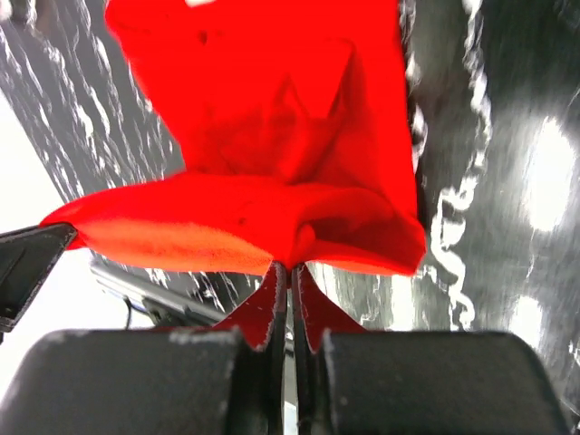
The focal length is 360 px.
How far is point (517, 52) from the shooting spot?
7.29 inches

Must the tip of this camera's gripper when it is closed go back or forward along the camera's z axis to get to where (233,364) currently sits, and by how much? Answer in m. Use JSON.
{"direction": "back", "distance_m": 0.114}

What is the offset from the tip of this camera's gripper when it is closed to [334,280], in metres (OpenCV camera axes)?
(0.043, 0.040, 0.208)

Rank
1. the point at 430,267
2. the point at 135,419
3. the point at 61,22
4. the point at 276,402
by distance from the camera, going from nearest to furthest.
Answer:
the point at 135,419 → the point at 276,402 → the point at 430,267 → the point at 61,22

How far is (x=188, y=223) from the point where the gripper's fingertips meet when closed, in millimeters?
100

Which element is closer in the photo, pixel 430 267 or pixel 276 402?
pixel 276 402

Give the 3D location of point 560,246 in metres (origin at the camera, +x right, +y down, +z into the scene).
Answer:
(0.168, 0.016, 0.221)

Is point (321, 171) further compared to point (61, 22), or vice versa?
point (61, 22)

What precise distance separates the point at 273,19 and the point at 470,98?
140 millimetres

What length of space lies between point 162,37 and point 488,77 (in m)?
0.26

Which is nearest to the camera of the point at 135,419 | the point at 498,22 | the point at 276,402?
the point at 135,419

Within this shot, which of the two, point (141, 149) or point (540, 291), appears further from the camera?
point (141, 149)

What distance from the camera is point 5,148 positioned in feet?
2.07

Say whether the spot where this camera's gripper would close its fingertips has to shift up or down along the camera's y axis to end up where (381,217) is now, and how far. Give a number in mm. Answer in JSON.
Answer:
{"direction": "up", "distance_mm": 22}

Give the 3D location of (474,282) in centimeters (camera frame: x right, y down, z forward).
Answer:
(13.8, 4.6, 26.9)

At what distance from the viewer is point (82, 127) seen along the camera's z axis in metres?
0.49

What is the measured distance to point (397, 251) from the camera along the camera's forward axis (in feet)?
0.86

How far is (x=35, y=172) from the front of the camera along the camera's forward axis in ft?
2.20

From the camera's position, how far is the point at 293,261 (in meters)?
0.14

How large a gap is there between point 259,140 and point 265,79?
0.161 feet

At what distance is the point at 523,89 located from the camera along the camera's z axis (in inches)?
7.55

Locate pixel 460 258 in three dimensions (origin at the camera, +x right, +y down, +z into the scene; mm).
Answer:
(126, 28, 265)

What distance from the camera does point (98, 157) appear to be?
0.51m

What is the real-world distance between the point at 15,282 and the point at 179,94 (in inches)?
7.85

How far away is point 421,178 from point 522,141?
6.5cm

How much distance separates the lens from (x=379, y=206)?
9.88 inches
